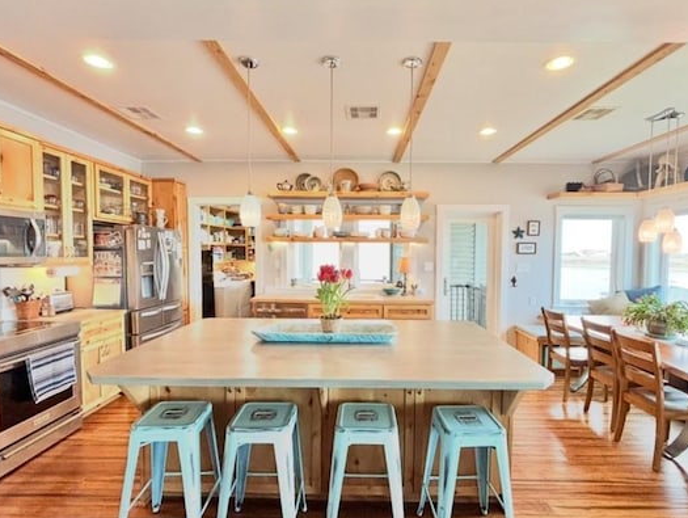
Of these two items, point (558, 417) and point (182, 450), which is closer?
point (182, 450)

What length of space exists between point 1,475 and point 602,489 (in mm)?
3683

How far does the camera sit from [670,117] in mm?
3588

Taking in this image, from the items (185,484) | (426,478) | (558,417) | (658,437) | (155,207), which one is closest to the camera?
(185,484)

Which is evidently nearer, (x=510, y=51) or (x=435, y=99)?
(x=510, y=51)

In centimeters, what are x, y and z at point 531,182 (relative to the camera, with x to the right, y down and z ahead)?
(250, -101, 544)

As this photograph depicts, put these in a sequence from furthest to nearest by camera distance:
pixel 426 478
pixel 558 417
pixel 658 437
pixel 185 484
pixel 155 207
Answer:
pixel 155 207 > pixel 558 417 > pixel 658 437 > pixel 426 478 > pixel 185 484

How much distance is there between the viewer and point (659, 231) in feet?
12.2

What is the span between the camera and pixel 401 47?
238 centimetres

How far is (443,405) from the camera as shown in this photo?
7.12ft

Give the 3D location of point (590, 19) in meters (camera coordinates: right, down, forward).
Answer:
(1.05, -1.02, 1.76)

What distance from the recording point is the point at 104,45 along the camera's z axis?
7.86 ft

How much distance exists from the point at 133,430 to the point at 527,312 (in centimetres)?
502

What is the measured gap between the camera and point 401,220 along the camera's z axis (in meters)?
3.22

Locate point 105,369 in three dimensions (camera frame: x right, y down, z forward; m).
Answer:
(-1.09, 0.50, 1.88)

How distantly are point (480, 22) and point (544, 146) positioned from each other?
3340 mm

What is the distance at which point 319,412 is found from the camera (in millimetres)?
2288

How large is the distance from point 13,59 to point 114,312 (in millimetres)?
2145

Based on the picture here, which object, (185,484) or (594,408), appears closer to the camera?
(185,484)

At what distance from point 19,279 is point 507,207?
17.6ft

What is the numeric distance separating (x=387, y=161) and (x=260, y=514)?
169 inches

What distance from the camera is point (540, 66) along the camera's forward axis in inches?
102

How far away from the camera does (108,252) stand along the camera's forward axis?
412 cm
